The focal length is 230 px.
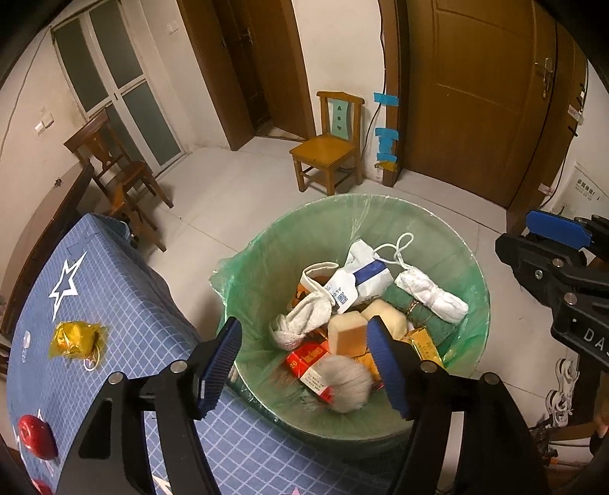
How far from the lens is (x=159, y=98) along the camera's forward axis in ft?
4.607

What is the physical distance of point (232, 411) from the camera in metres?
0.143

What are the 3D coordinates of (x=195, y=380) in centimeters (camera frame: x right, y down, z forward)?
(-3.8, 4.2, 6.6)

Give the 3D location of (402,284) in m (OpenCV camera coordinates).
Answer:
(0.100, 0.026, 0.223)

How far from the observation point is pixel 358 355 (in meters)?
0.232

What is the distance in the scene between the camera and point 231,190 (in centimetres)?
144.1

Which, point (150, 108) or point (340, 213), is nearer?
point (340, 213)

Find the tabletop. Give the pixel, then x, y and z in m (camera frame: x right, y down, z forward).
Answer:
(126,305), at (-0.204, 0.053, 0.207)

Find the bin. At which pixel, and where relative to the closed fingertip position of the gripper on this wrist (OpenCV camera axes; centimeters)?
[267, 267], offset (-3.9, -2.6, 11.1)

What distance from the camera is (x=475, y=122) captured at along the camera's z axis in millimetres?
774

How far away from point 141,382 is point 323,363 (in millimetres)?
192

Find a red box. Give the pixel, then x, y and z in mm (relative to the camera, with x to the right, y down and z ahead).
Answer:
[308,354], at (5, 104, 241)

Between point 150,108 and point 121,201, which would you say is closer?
point 121,201

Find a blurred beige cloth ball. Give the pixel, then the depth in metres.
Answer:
(348, 383), 0.203 metres

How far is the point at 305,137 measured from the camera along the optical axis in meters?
1.696

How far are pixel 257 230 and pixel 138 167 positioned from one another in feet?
3.326

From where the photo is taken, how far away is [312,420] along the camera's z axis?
15.0 cm

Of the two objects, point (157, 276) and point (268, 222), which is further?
point (268, 222)

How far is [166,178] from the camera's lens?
176.9cm

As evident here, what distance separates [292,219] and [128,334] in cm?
22.0

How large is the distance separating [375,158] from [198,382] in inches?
49.31

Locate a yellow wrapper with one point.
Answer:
(74, 339)

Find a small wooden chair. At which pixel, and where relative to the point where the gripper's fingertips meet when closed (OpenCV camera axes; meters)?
[329,152], offset (0.120, -0.543, 0.905)
